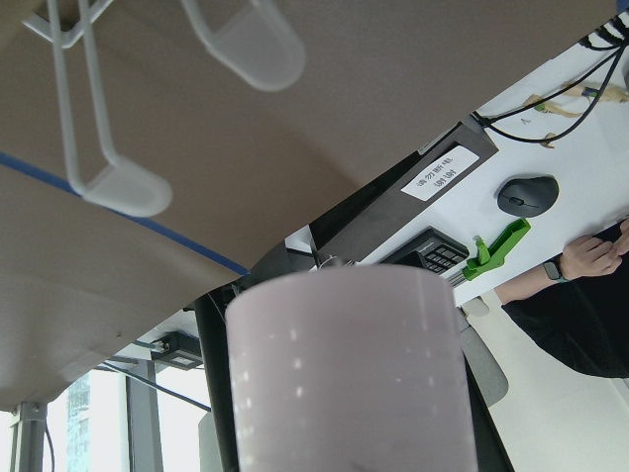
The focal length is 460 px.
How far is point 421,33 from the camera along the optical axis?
314mm

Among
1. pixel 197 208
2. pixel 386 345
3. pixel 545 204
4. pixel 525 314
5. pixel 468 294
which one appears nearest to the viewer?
pixel 386 345

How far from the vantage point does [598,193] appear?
2.615 feet

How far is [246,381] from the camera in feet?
0.31

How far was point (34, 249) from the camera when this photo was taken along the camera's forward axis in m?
0.38

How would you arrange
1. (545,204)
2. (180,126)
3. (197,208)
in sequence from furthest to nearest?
(545,204)
(197,208)
(180,126)

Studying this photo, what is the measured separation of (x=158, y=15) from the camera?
0.26 meters

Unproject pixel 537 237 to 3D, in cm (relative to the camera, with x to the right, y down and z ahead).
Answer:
(42.5, 0.4, 87.3)

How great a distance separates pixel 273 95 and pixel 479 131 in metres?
0.27

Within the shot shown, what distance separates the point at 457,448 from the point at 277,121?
292 mm

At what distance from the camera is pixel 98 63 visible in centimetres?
26.8

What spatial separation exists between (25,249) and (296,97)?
0.26 metres

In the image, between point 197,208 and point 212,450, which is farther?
point 212,450

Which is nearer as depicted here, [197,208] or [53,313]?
[197,208]

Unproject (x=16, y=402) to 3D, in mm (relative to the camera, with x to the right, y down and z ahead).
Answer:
(-385, 215, 590)

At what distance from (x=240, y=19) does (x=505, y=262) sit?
915 mm

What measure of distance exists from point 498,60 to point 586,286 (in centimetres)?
88.1

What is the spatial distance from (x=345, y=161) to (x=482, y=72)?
129 mm

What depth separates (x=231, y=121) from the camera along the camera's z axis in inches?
12.98

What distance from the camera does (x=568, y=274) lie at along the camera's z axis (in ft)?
3.12

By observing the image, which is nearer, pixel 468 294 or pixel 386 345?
pixel 386 345

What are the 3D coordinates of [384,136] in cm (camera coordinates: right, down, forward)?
(5.9, -8.4, 38.4)

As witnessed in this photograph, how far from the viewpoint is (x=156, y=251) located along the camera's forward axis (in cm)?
42.5
